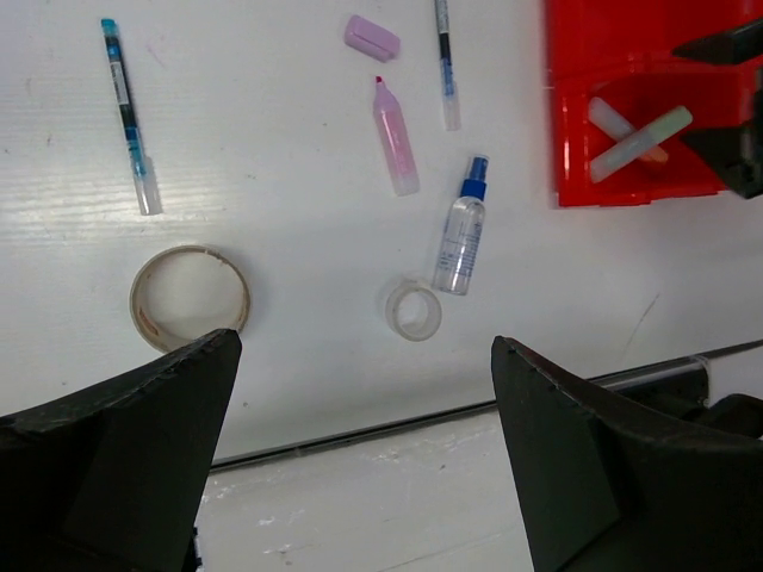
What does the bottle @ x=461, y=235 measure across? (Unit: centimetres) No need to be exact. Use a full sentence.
The real width of the bottle @ x=461, y=235 is roughly 3 centimeters.
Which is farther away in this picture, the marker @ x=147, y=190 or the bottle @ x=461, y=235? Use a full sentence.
Depth comparison of the marker @ x=147, y=190 and the bottle @ x=461, y=235: the farther is the bottle.
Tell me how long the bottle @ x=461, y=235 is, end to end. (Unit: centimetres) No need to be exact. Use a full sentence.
Measured end to end, the bottle @ x=461, y=235 is approximately 13 centimeters.
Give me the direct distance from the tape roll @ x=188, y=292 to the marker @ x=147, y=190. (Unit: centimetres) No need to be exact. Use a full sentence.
Going straight from the tape roll @ x=188, y=292 to the marker @ x=147, y=190 covers 9 centimeters.
